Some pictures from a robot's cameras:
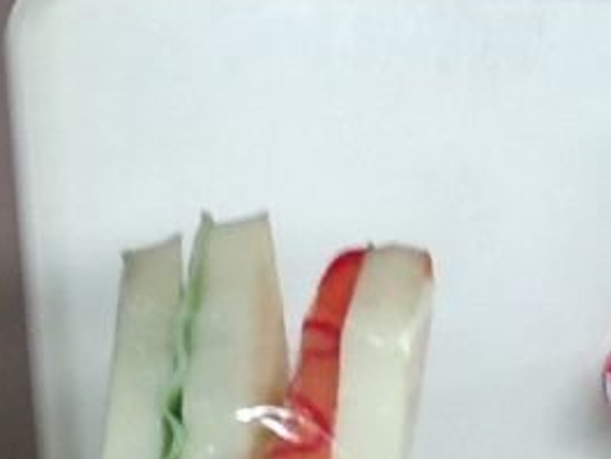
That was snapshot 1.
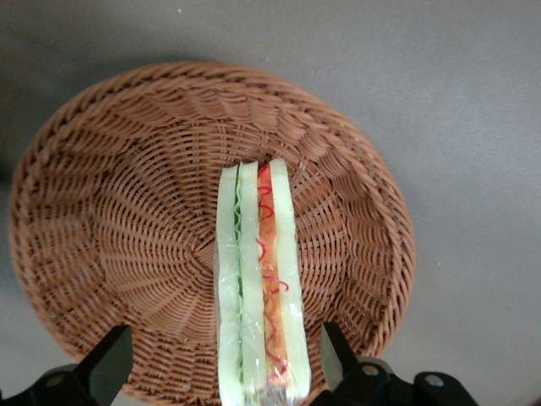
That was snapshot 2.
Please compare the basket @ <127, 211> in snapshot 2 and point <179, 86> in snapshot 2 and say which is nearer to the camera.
point <179, 86> in snapshot 2
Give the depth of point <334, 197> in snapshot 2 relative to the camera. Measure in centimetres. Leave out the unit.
25.4
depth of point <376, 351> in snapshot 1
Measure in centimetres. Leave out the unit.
15.5
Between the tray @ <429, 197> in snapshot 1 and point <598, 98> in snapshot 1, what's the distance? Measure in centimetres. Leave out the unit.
9.0
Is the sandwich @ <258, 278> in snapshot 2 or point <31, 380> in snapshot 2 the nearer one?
sandwich @ <258, 278> in snapshot 2
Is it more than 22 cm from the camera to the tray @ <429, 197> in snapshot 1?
Yes.
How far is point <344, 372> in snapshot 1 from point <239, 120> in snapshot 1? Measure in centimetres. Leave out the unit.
26.9
